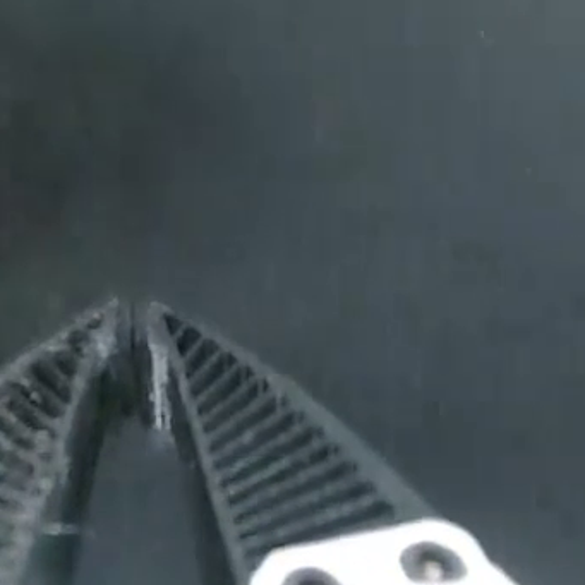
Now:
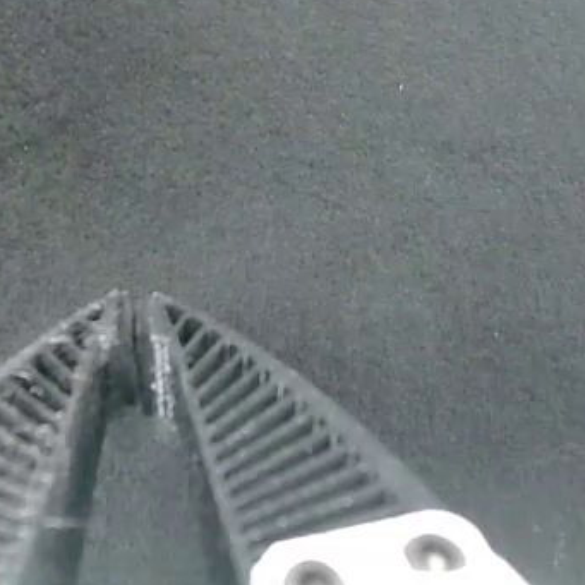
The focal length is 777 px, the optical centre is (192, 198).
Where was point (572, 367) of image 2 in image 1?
[528, 423]
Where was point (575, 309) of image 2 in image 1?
[540, 374]
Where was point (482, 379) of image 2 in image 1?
[449, 421]
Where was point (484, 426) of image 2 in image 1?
[445, 460]
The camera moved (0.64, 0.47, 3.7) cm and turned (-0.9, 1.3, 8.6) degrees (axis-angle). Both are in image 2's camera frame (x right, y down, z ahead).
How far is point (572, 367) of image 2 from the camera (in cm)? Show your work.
In image 1: (528, 423)
Lens distortion: small
Corrected for the turn = (528, 423) rotated by (0.9, -1.3, -8.6) degrees = (534, 357)
Disparity in x = 534 − 572 = -38 px
Pixels from centre = 534 − 192 = 342 px
Depth = (focal length × move right − pixels from centre × move ahead) / disparity = (777 × 0.64 − 342 × 3.7) / (-38) = (497.28 − 1265.4) / (-38) = -768.12 / (-38) = 20.2 cm
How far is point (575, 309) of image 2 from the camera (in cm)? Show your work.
In image 1: (540, 374)
Lens distortion: small
Corrected for the turn = (540, 374) rotated by (0.9, -1.3, -8.6) degrees = (539, 308)
Disparity in x = 539 − 575 = -36 px
Pixels from centre = 539 − 192 = 347 px
Depth = (focal length × move right − pixels from centre × move ahead) / disparity = (777 × 0.64 − 347 × 3.7) / (-36) = (497.28 − 1283.9) / (-36) = -786.62 / (-36) = 21.9 cm
